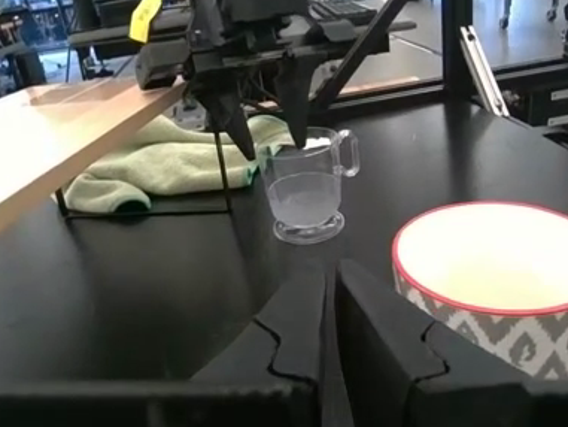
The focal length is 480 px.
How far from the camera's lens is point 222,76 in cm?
37.0

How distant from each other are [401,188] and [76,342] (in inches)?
12.87

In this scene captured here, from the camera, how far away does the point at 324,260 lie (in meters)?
0.399

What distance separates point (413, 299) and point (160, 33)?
30.2 centimetres

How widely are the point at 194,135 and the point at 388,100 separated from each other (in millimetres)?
306

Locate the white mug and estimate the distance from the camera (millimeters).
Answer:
(506, 294), 173 millimeters

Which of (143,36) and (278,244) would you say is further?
(278,244)

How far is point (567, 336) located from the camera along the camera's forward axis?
0.563 ft

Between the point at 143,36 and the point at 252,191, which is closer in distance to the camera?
the point at 143,36

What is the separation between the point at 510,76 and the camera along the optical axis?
75.4 centimetres

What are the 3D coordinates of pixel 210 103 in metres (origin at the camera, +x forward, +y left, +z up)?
(0.388, 0.059, 0.089)

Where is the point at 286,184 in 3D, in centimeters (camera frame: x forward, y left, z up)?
(42.2, -0.3, 2.6)

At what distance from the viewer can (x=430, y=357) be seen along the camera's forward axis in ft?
0.209

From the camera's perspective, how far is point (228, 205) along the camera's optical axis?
1.668 feet

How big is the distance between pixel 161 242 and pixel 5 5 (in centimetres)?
486.7

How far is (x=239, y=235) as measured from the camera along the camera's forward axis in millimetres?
461

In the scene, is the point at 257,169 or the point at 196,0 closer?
the point at 196,0

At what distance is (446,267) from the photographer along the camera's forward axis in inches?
7.50
